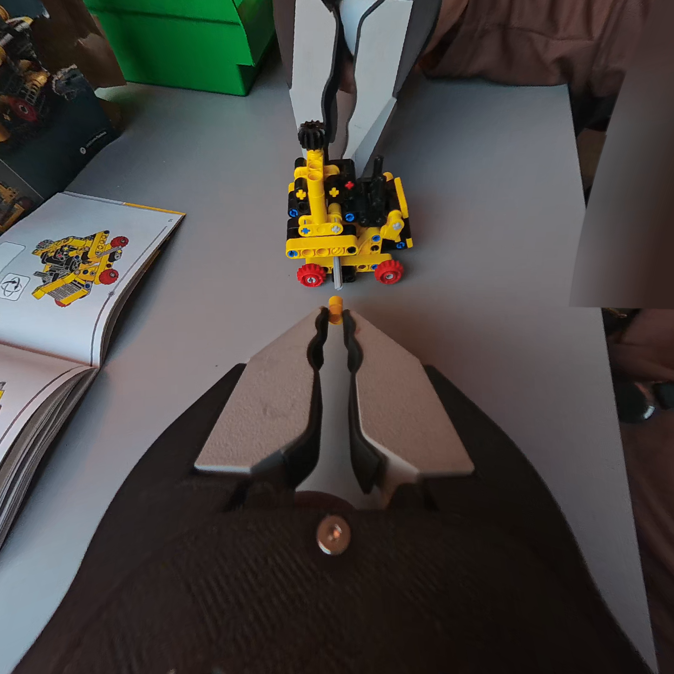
distance camera the point at 312,46
Give it in cm. Round it. Leave out the unit.
Answer: 16
Tell me the distance from the viewpoint to the point at 316,500. Give it in cm. Round it. Leave out the unit.
Answer: 14
depth from camera for the point at 510,128
Give it in cm. Round it. Leave out the unit.
Answer: 24
How much more distant from the viewpoint is the point at 561,18 than the point at 481,425, in cm? Round it. Leave out the unit.
Answer: 14
Camera distance of the point at 316,53, in cm? Round it. Leave out the unit.
Answer: 16
